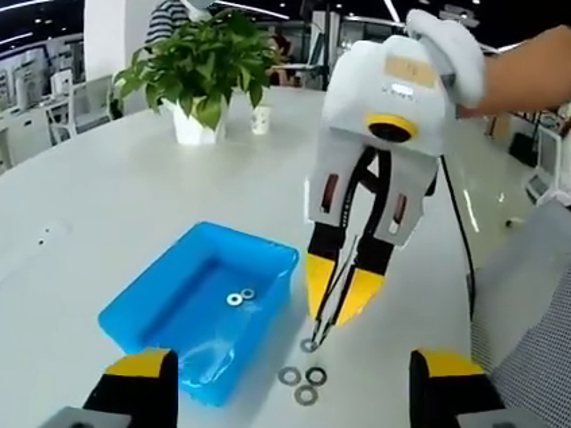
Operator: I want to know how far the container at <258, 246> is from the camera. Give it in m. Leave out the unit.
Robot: 0.293
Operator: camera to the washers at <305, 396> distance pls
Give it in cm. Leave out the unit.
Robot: 20.0
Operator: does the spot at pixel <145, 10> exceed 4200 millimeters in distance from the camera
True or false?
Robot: False
